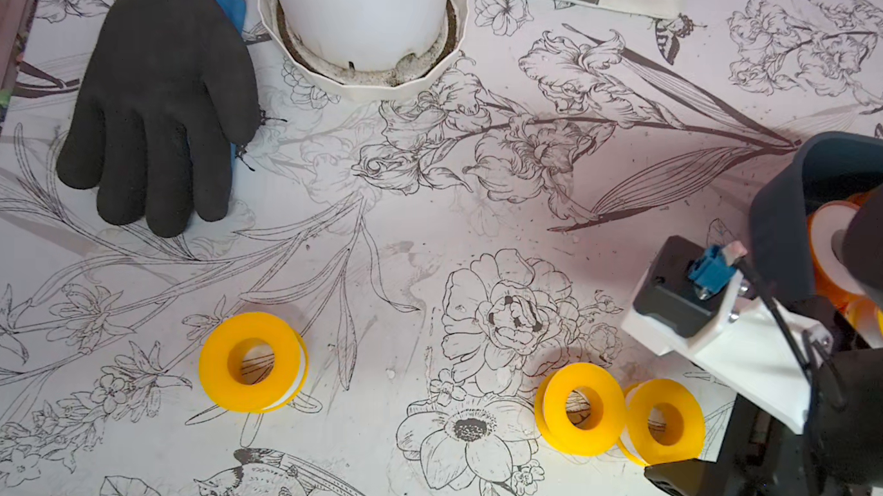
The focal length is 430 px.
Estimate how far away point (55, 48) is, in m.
0.33
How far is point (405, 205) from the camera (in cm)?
33.7
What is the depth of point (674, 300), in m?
0.20
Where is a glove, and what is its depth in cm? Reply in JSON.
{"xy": [168, 103], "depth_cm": 29.9}
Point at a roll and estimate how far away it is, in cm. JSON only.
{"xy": [253, 329], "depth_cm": 27.5}
